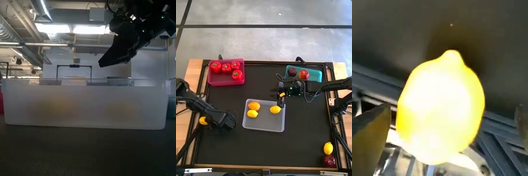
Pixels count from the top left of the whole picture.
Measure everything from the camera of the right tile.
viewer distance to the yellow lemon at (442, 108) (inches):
4.1
